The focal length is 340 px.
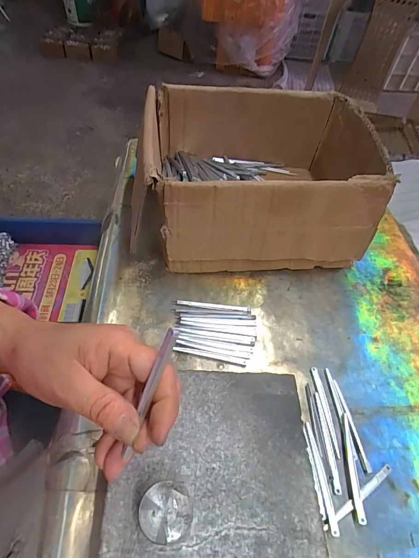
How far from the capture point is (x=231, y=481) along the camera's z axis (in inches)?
9.91

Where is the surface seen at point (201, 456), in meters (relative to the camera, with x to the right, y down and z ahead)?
(-0.006, 0.136, 0.260)

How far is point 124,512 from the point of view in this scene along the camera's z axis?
0.772 feet

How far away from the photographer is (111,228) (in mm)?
468

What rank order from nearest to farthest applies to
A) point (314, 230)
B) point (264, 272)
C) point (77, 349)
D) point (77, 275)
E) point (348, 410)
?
1. point (77, 349)
2. point (348, 410)
3. point (314, 230)
4. point (264, 272)
5. point (77, 275)

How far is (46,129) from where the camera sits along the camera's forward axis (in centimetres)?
143.2

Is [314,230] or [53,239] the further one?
[53,239]

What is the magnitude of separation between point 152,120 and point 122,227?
145 millimetres

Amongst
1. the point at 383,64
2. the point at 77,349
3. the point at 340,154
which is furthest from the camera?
the point at 383,64

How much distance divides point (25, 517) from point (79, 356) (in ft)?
0.611

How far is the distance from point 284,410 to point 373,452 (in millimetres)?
113

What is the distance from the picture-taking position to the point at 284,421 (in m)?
0.280

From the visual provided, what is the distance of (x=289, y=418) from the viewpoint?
282 mm

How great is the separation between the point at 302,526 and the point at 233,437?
0.074 meters

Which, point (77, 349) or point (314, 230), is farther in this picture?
point (314, 230)

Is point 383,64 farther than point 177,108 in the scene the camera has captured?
Yes

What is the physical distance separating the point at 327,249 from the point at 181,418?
0.259 m

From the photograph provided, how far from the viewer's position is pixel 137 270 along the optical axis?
0.435 meters

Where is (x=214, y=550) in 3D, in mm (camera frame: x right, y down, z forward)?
(4, 181, 226)

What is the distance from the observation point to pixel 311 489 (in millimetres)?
251

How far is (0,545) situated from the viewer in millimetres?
284

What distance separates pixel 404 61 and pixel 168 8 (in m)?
1.411

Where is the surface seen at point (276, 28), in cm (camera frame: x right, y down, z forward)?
(37.9, -141.0, 190.3)
